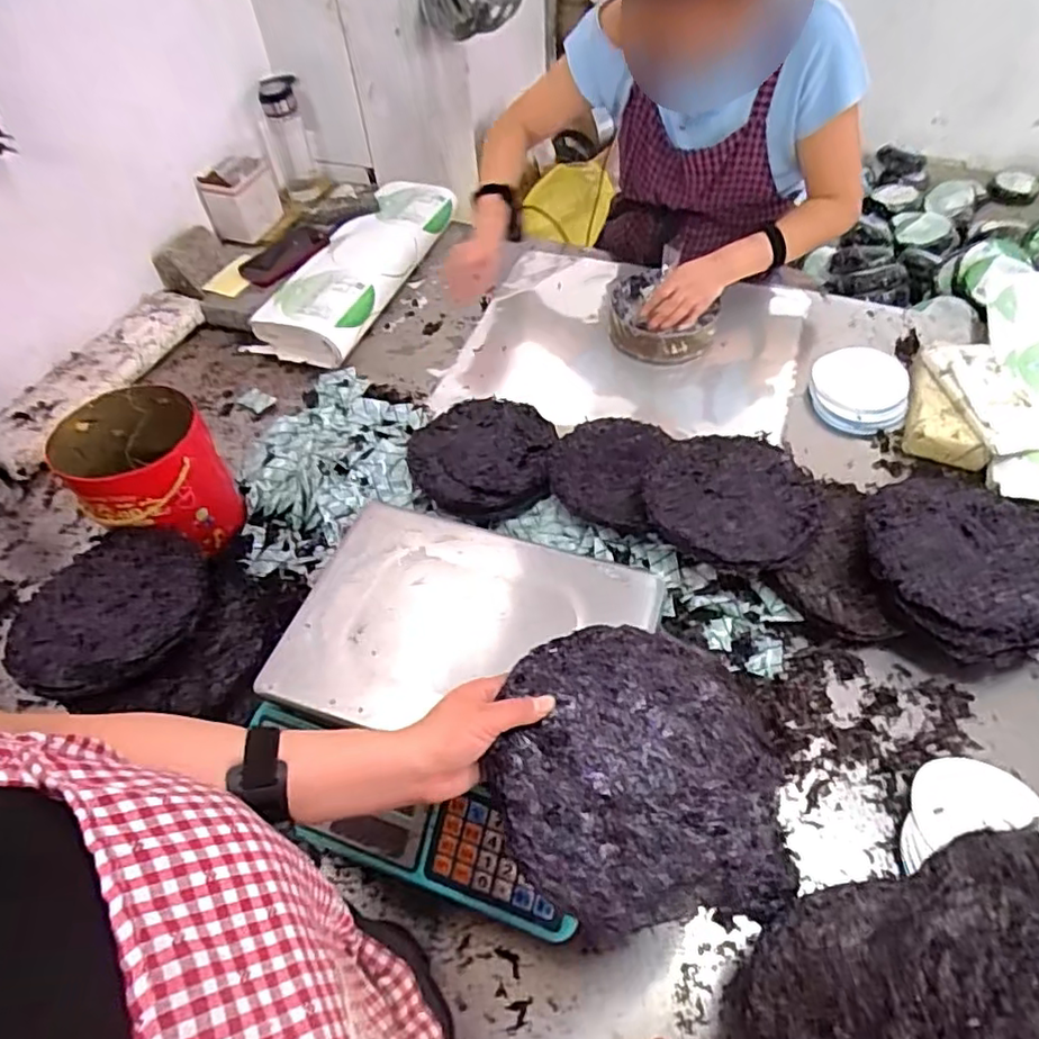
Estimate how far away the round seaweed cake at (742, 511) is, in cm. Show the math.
Edge pixels: (643, 502), (819, 502)
Actual size ≈ 21.1 cm
Size in the image = 819 − 643 = 176 px
Focal length ≈ 680 px
Distance = focal length × actual size ÷ size in the image = 680 × 21.1 ÷ 176 = 81.5 cm
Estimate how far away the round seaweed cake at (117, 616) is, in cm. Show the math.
Edge pixels: (20, 687), (198, 546)
Actual size ≈ 24.3 cm
Size in the image = √((198 − 20)² + (687 − 546)²) = 227 px
Distance = focal length × actual size ÷ size in the image = 680 × 24.3 ÷ 227 = 72.8 cm
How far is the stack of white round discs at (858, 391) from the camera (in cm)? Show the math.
Edge pixels: (808, 391), (910, 391)
Actual size ≈ 15.3 cm
Size in the image = 910 − 808 = 102 px
Distance = focal length × actual size ÷ size in the image = 680 × 15.3 ÷ 102 = 102.0 cm
